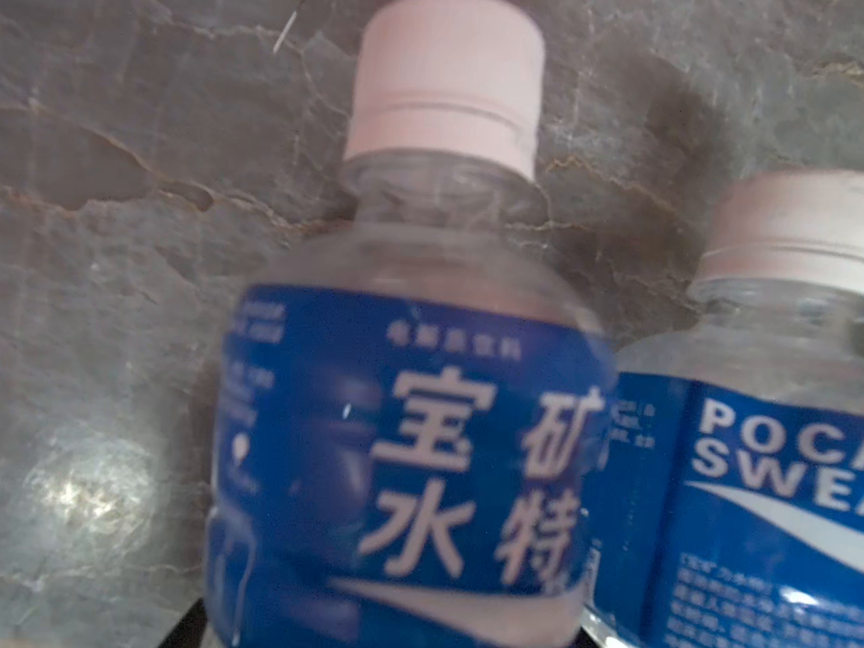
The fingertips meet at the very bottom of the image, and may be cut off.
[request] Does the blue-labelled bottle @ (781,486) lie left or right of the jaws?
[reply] right
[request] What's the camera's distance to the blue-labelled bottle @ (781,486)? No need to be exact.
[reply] approx. 71 millimeters
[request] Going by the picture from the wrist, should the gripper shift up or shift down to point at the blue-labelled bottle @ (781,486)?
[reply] up
